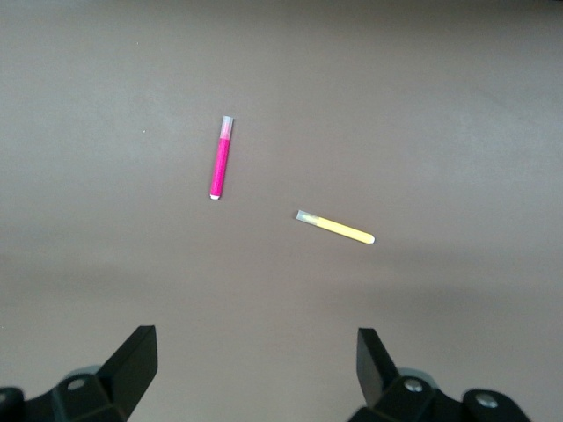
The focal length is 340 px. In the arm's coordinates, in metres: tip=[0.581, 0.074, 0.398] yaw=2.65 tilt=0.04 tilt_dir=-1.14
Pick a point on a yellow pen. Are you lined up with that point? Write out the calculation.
Yellow pen: pixel (305, 217)
Spot straight below the gripper: (282, 225)
Gap right in the image ≈ 0.038 m
Gap up in the image ≈ 0.014 m
Image right, in the arm's axes = (cos(yaw), sin(yaw)) = (cos(2.65), sin(2.65)) = (-0.882, 0.472)
Image up, in the arm's axes = (-sin(yaw), cos(yaw)) = (-0.472, -0.882)
Move = gap right * image right + gap up * image up = 0.038 * (-0.882, 0.472) + 0.014 * (-0.472, -0.882) = (-0.040, 0.006) m
New position = tip + move = (0.581, 0.074) + (-0.040, 0.006) = (0.541, 0.080) m
Length of the move = sqrt((-0.040)^2 + 0.006^2) = 0.040 m
Lined up (within 0.02 m)? 0.040 >= 0.02, so no
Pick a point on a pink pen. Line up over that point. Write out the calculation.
Pink pen: pixel (215, 189)
Spot straight below the gripper: (282, 225)
Gap right in the image ≈ -0.107 m
Gap up in the image ≈ 0.062 m
Image right, in the arm's axes = (cos(yaw), sin(yaw)) = (cos(2.65), sin(2.65)) = (-0.882, 0.472)
Image up, in the arm's axes = (-sin(yaw), cos(yaw)) = (-0.472, -0.882)
Move = gap right * image right + gap up * image up = -0.107 * (-0.882, 0.472) + 0.062 * (-0.472, -0.882) = (0.065, -0.105) m
New position = tip + move = (0.581, 0.074) + (0.065, -0.105) = (0.646, -0.031) m
Length of the move = sqrt(0.065^2 + (-0.105)^2) = 0.123 m
Lined up before moving (within 0.02 m)? 0.123 >= 0.02, so no
